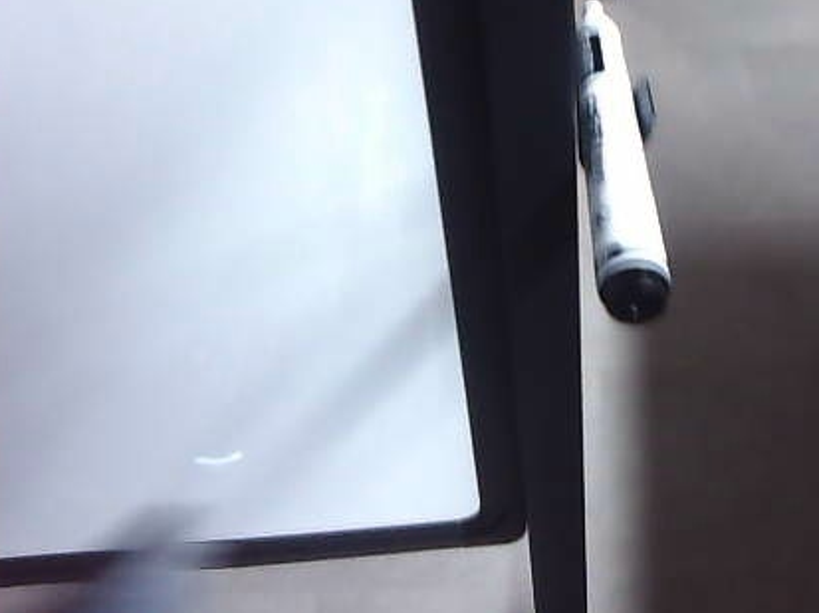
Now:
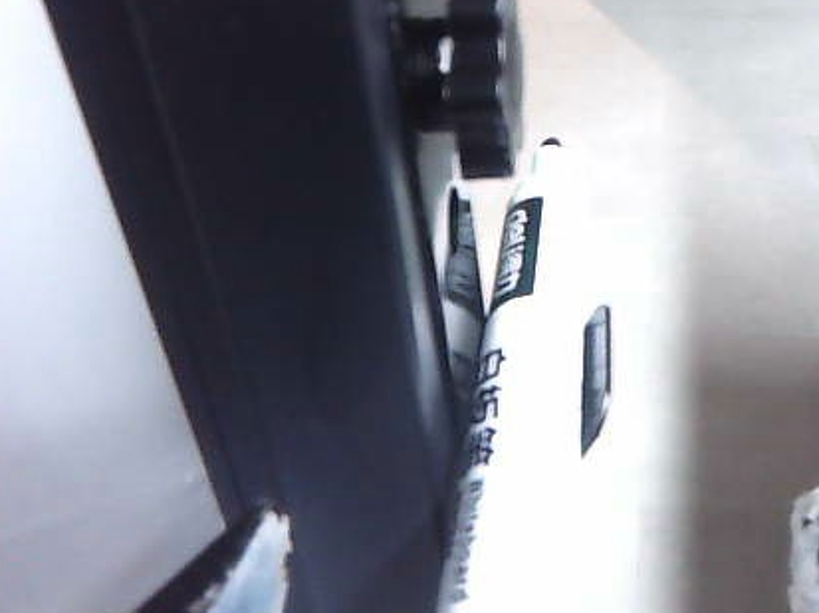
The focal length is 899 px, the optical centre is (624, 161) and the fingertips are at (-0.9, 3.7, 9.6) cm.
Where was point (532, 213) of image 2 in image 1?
[595, 43]
